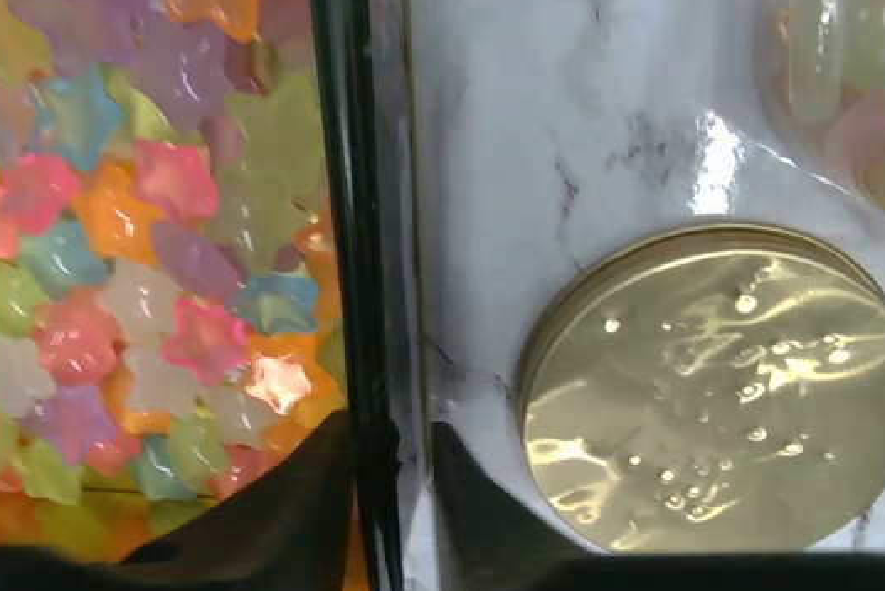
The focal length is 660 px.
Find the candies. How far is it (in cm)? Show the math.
Location: (76, 278)
Opposite edges: (45, 234), (75, 286)
Apparent size = sqrt((75 - 45)^2 + (286 - 234)^2) = 60 px
Actual size: about 1.3 cm
Depth = focal length * actual size / apparent size = 660 * 1.3 / 60 = 14.3 cm
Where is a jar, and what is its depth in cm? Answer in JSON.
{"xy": [884, 76], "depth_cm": 9.7}
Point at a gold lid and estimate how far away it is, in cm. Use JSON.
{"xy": [715, 396], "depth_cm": 14.0}
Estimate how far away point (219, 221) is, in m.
0.136
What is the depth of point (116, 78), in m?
0.124
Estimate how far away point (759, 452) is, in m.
0.144
